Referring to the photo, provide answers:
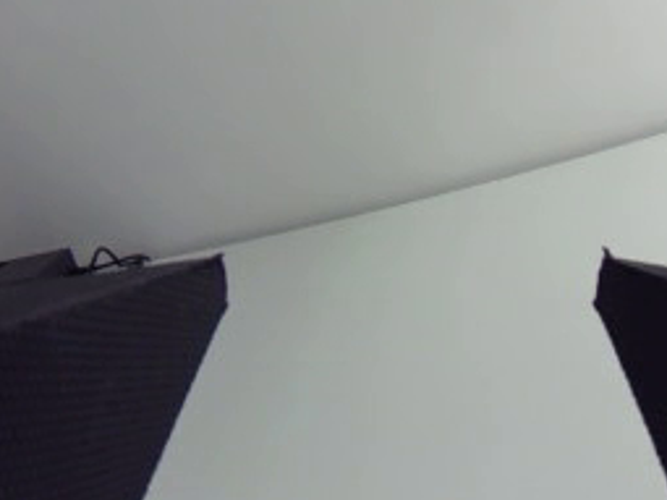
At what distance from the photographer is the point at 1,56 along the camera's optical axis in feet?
2.52

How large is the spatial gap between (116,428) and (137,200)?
0.80 metres

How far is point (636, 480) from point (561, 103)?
58.4 cm

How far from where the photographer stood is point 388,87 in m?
0.74

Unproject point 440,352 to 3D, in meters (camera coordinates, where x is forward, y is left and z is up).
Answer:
(0.446, -0.079, -0.079)

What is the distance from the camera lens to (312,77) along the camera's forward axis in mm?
746

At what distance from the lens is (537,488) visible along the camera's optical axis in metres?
0.29

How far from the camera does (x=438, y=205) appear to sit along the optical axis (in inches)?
29.20

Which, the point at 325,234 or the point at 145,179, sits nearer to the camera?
the point at 325,234

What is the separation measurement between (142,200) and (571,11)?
0.65 m

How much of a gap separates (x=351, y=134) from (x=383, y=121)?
0.148 feet

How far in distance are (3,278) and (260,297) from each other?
39.5 cm

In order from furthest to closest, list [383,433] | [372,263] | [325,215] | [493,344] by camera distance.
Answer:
[325,215]
[372,263]
[493,344]
[383,433]

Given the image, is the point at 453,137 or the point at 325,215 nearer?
the point at 453,137

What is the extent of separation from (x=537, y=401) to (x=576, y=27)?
545mm

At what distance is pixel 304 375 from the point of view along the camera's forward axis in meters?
0.47

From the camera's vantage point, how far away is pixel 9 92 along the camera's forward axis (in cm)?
78.9

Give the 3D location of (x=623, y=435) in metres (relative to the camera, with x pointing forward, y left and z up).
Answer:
(0.298, -0.157, -0.113)

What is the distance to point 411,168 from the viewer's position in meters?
0.78

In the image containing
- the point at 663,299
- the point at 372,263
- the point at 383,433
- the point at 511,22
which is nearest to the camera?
the point at 663,299

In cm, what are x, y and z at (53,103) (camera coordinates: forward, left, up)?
(78.9, 41.7, 19.3)

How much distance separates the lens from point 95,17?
735 mm

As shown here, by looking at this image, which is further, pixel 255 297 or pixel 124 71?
pixel 124 71
